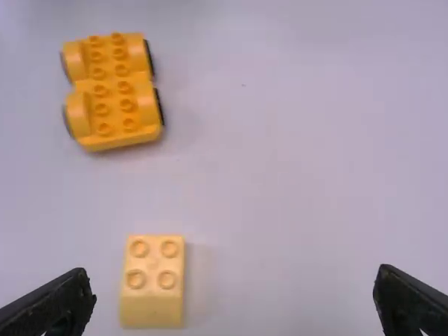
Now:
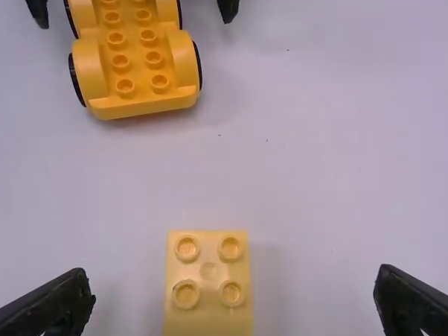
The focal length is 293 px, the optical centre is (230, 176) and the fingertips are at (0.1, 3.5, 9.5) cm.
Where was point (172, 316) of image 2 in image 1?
[125, 293]
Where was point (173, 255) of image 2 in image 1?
[128, 252]
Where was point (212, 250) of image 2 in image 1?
[155, 249]
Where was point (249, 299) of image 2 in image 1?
[179, 283]
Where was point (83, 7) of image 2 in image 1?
[75, 63]
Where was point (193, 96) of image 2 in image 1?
[155, 132]
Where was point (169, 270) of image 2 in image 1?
[125, 263]
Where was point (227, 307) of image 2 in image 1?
[162, 288]
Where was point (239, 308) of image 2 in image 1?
[170, 289]
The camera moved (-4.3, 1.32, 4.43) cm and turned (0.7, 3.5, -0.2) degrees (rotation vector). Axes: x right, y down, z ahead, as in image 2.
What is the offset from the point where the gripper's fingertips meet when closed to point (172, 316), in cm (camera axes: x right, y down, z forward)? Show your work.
Match in image 1: (125, 293)
Lens distortion: small
Corrected for the turn = (125, 293) rotated by (-0.7, -3.5, 0.2) degrees = (103, 300)
Parallax in x = 103 − 172 = -69 px
Pixels from centre = 103 − 230 = -127 px
Depth = (focal length × move right − pixels from centre × move ahead) / parallax = (293 × (-4.3) − (-127) × 4.43) / (-69) = (-1259.9 − (-562.61)) / (-69) = -697.29 / (-69) = 10.1 cm
Right of the camera = (x − centre x) × depth / focal length = (172 − 230) × 10.1 / 293 = -2.0 cm
Down from the camera = (y − centre y) × depth / focal length = (316 − 176) × 10.1 / 293 = 4.8 cm
Offset = (right, down, depth) − fingertips = (-2.0, 4.8, 10.1) − (0.1, 3.5, 9.5) = (-2.1, 1.3, 0.6) cm
Would closing now pinch that exact spot? maybe
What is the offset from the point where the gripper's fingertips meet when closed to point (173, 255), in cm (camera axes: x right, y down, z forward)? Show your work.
Match in image 1: (128, 252)
Lens distortion: small
Corrected for the turn = (128, 252) rotated by (-0.7, -3.5, 0.2) degrees = (107, 257)
Parallax in x = 107 − 173 = -66 px
Pixels from centre = 107 − 230 = -123 px
Depth = (focal length × move right − pixels from centre × move ahead) / parallax = (293 × (-4.3) − (-123) × 4.43) / (-66) = (-1259.9 − (-544.89)) / (-66) = -715.01 / (-66) = 10.8 cm
Right of the camera = (x − centre x) × depth / focal length = (173 − 230) × 10.8 / 293 = -2.1 cm
Down from the camera = (y − centre y) × depth / focal length = (255 − 176) × 10.8 / 293 = 2.9 cm
Offset = (right, down, depth) − fingertips = (-2.1, 2.9, 10.8) − (0.1, 3.5, 9.5) = (-2.2, -0.6, 1.3) cm
Would closing now pinch that exact spot? maybe
